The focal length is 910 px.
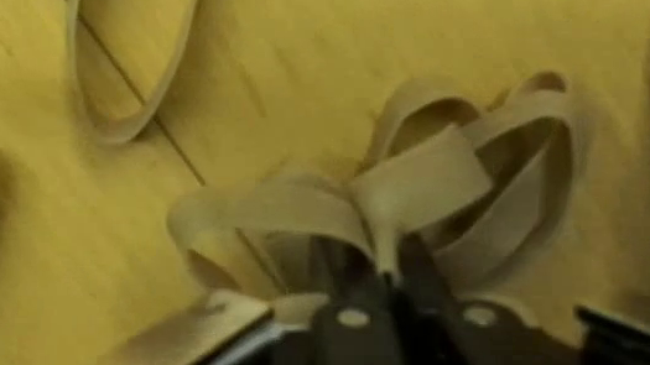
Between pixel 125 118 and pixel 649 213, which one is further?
pixel 649 213

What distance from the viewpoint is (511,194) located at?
189 millimetres

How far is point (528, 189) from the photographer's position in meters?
0.190

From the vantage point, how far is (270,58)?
0.648ft

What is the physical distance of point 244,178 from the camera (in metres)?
0.206

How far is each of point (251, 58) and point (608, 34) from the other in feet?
0.256

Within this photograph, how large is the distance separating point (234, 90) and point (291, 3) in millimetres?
23

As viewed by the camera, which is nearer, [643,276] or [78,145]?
[78,145]

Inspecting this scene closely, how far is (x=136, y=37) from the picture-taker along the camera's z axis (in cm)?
19.1

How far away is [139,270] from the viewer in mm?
210

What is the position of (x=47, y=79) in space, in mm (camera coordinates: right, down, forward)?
(-60, -22, 191)

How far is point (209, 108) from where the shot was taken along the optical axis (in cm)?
19.9

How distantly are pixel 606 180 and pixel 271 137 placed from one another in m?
0.079

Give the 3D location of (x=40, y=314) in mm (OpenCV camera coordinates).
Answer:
(-68, 32, 210)

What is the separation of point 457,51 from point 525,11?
0.016 meters

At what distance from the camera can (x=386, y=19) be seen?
0.652 ft

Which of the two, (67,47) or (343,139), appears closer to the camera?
(67,47)
